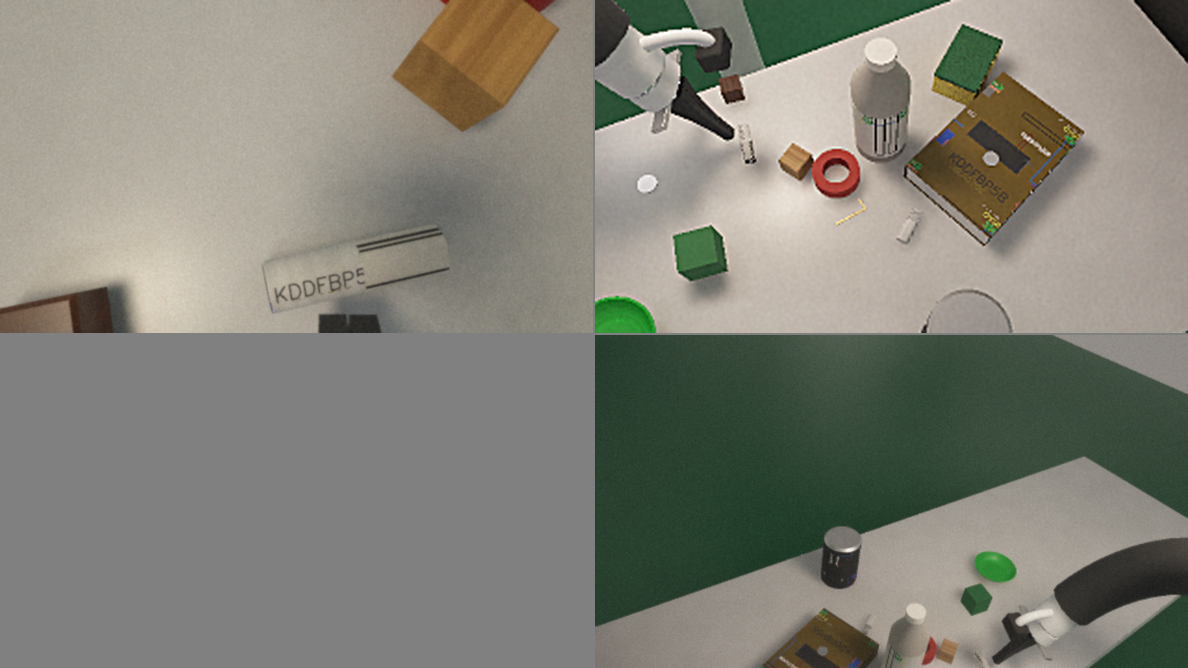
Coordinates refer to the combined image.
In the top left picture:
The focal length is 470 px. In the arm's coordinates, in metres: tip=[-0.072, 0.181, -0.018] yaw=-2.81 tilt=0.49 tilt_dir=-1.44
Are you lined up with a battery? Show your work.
Battery: pixel (354, 267)
Where the gripper would land: (332, 319)
Offset right in the picture ≈ 0.003 m
Offset up in the picture ≈ 0.016 m
Picture right, in the arm's axes = (cos(yaw), sin(yaw)) = (cos(-2.81), sin(-2.81)) = (-0.946, -0.326)
Picture up, in the arm's axes = (-sin(yaw), cos(yaw)) = (0.326, -0.946)
Move = offset right × picture right + offset up × picture up = 0.003 × (-0.946, -0.326) + 0.016 × (0.326, -0.946) = (0.002, -0.016) m
New position = tip + move = (-0.072, 0.181) + (0.002, -0.016) = (-0.070, 0.165) m
Length of the move = √(0.002² + (-0.016)²) = 0.016 m
Lined up (within 0.02 m)? 0.016 < 0.02, so yes
